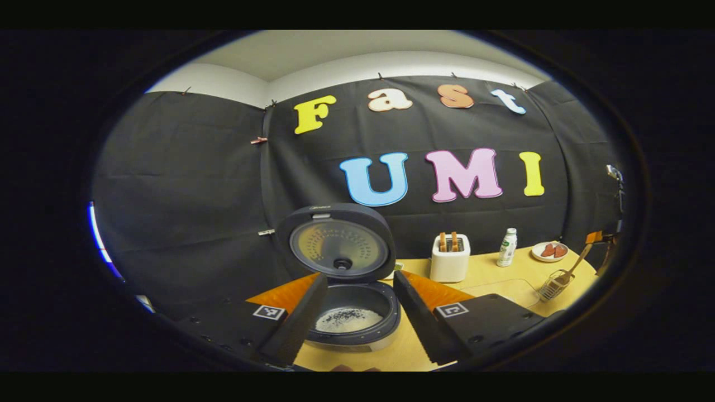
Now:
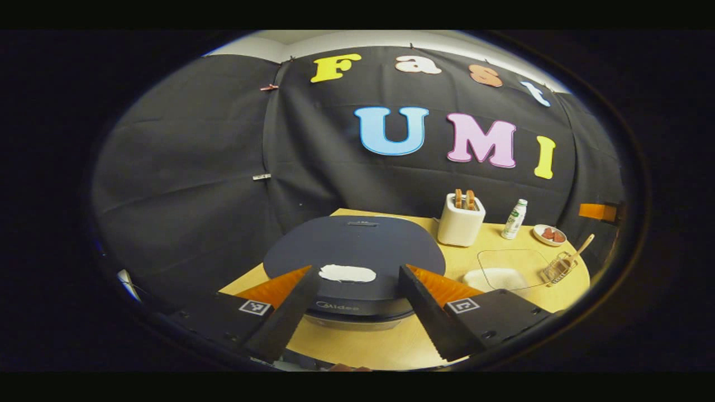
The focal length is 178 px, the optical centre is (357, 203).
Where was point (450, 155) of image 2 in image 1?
[435, 197]
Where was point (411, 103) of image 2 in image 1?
[389, 148]
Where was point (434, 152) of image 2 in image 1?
[419, 196]
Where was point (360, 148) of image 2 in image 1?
[351, 202]
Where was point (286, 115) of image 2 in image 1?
[281, 173]
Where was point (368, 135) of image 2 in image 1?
[355, 189]
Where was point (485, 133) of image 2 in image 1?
[465, 166]
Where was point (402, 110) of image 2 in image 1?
[382, 158]
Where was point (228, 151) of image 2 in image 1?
[233, 209]
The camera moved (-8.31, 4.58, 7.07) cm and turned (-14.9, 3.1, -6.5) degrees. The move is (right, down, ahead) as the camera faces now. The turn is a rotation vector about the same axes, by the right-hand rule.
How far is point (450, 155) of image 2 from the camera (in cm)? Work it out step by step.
In image 1: (435, 197)
Lens distortion: too large to triangulate
Estimated depth: about 71.2 cm
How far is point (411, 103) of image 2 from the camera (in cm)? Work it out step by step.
In image 1: (389, 148)
Lens distortion: too large to triangulate
Estimated depth: about 66.0 cm
